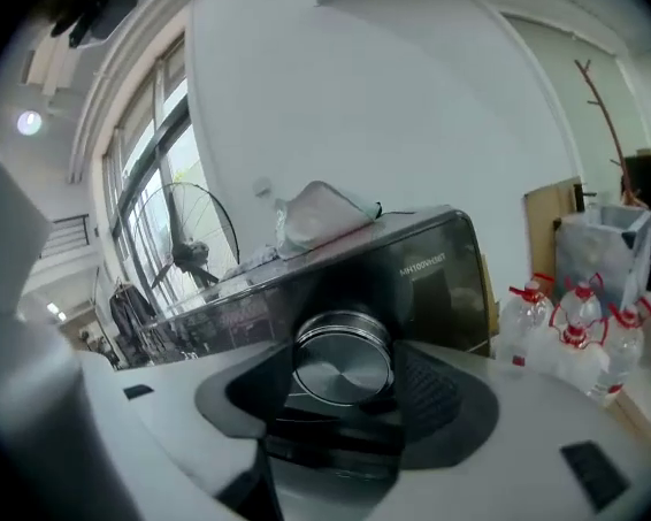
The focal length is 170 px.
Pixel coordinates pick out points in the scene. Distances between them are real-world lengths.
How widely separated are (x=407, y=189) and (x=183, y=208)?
4.128ft

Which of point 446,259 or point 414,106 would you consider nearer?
point 446,259

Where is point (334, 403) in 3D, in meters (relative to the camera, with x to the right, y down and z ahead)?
(0.004, 0.093, 0.094)

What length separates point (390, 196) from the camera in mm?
820

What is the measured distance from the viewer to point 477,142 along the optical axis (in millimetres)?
609

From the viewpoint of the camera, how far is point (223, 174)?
101.2 cm

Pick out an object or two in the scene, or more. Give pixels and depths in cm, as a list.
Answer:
- metal dial (341, 355): 8.6 cm

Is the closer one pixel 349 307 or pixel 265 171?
pixel 349 307

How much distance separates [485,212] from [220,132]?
5.622ft

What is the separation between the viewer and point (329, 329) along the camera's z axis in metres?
0.086

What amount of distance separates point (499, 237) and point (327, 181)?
1.030 metres

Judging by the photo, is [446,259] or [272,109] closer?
[446,259]

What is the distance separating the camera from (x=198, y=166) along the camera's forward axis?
4.787ft

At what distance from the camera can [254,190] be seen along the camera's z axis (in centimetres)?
99.0

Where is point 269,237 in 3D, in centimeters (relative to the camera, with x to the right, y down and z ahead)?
(-34.5, -14.1, 105.1)

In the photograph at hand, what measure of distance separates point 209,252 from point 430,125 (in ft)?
4.908

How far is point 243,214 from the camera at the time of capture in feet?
3.449

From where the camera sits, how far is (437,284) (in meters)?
0.093
